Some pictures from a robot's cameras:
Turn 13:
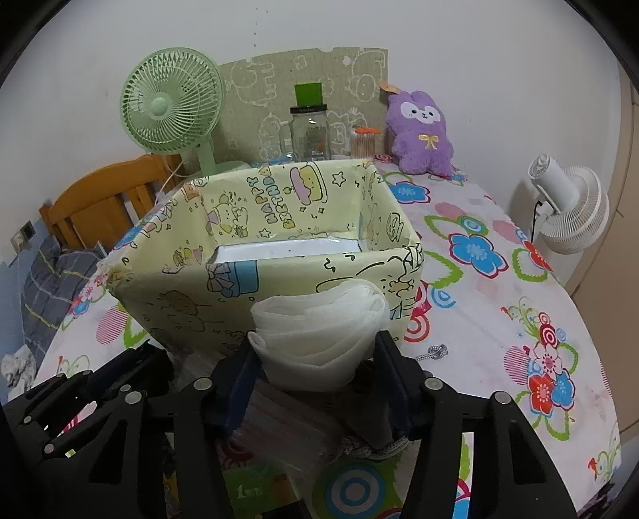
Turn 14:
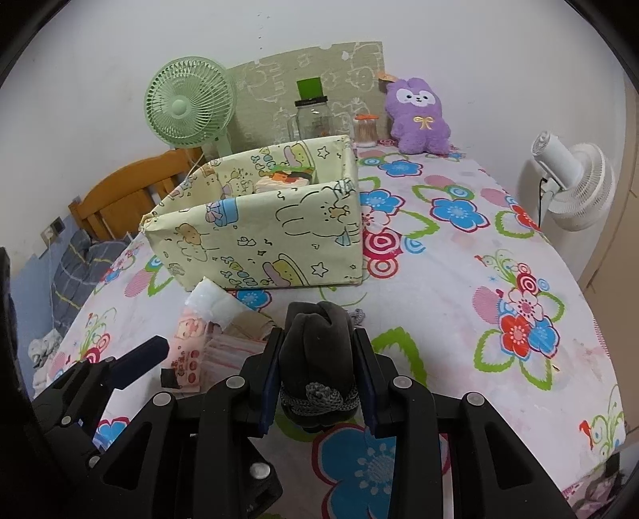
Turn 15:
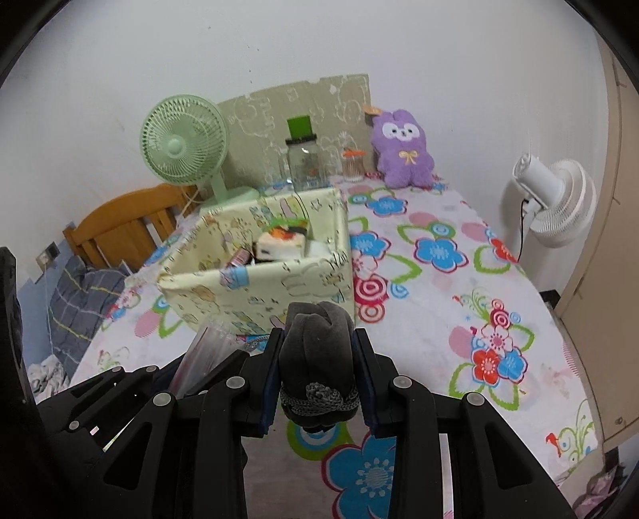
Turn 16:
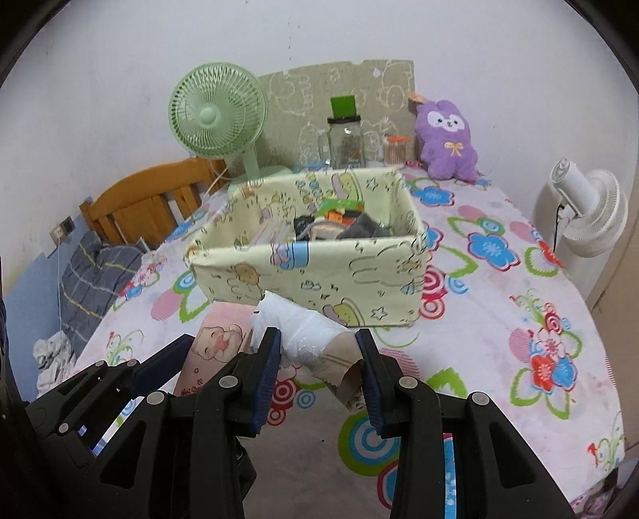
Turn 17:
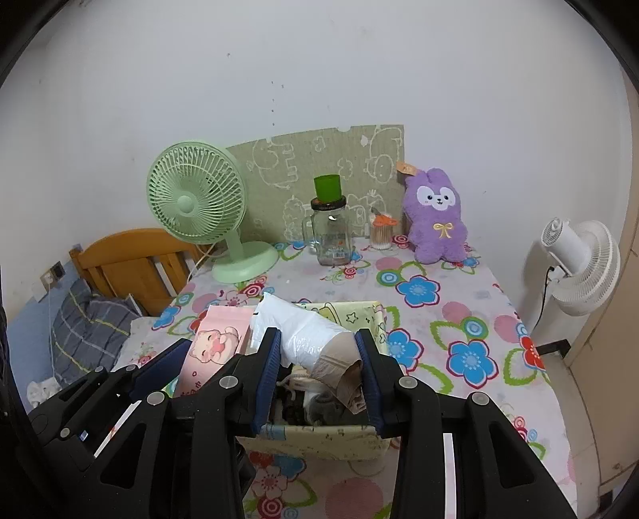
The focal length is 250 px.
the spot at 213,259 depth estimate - 64.4 cm
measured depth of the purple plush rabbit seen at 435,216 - 45.4 cm
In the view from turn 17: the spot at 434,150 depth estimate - 48.2 cm
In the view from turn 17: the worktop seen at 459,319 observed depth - 33.9 cm
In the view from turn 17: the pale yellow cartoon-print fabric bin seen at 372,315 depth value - 27.2 cm
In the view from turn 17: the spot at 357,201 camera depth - 58.5 cm
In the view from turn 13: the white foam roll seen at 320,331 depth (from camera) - 10.1 cm
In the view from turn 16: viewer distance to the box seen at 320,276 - 17.8 cm
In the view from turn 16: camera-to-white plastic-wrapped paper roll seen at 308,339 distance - 11.8 cm
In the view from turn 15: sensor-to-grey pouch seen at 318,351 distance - 8.8 cm
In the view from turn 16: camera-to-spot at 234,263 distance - 17.6 cm
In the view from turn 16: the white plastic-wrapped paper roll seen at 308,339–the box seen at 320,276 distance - 6.8 cm
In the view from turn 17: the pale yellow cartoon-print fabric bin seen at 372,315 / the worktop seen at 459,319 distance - 17.9 cm
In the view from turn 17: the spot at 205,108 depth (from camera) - 47.5 cm
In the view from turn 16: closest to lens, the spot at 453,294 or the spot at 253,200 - The spot at 453,294
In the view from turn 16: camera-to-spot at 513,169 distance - 50.2 cm
